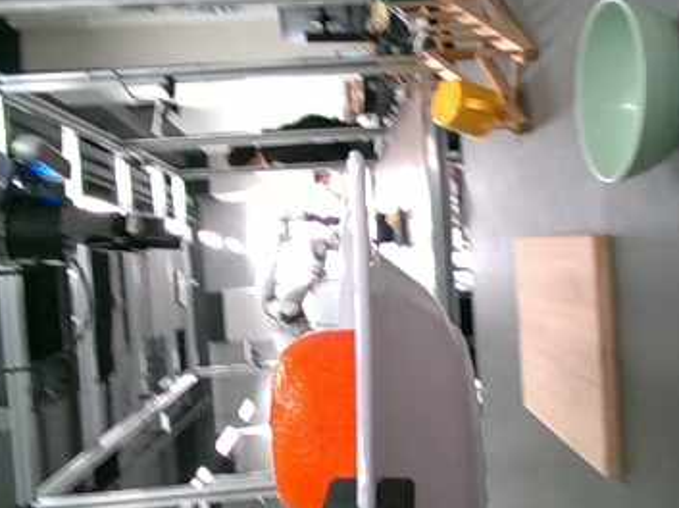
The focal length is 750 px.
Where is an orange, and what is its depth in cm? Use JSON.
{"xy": [312, 378], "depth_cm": 22.1}
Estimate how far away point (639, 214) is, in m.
0.642
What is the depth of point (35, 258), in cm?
80.6
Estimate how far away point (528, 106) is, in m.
0.975
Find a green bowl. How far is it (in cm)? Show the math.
Pixel: (645, 70)
Edge pixels: (636, 4), (636, 174)
Apparent size = 174 - 4 = 170 px
Physical size ≈ 11.3 cm
Distance from the camera = focal length * physical size / apparent size = 750 * 11.3 / 170 = 49.9 cm
